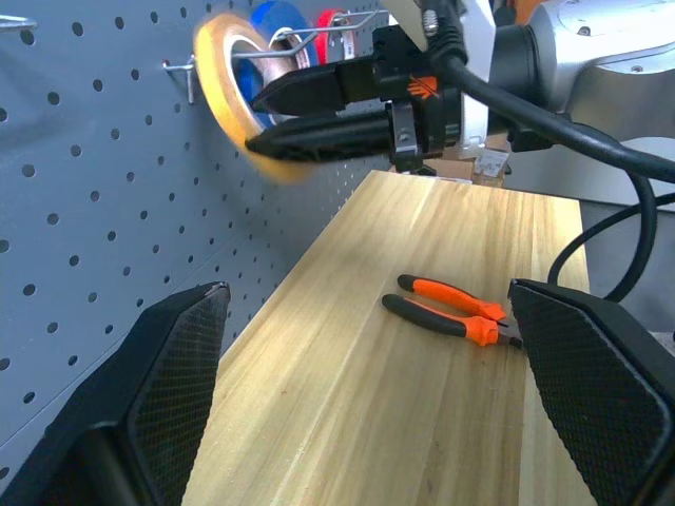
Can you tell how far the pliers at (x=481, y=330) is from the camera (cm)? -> 33.6 cm, roughly.
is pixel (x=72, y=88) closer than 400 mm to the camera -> Yes.
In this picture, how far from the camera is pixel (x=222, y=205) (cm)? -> Maybe 30.4 cm.
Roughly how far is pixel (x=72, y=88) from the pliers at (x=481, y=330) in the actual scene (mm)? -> It's about 312 mm.
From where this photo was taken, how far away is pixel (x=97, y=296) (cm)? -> 22.2 cm, roughly.
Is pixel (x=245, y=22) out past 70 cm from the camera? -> No.
